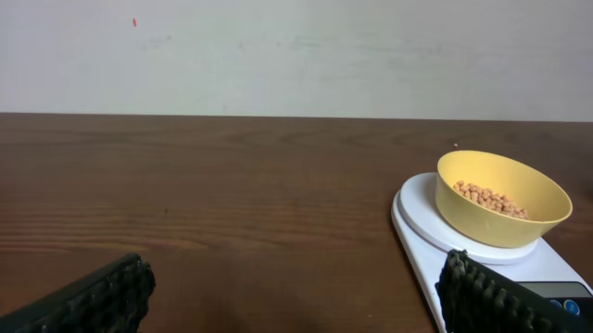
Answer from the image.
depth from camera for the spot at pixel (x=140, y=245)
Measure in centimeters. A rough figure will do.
The depth is 31 centimeters.
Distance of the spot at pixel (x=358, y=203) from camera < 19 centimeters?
no
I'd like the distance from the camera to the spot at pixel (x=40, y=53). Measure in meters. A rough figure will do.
It's 0.51 meters away.
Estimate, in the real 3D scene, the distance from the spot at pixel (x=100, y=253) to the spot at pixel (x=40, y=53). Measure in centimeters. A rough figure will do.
About 44 centimeters.
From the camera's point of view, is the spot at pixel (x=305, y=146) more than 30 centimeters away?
yes
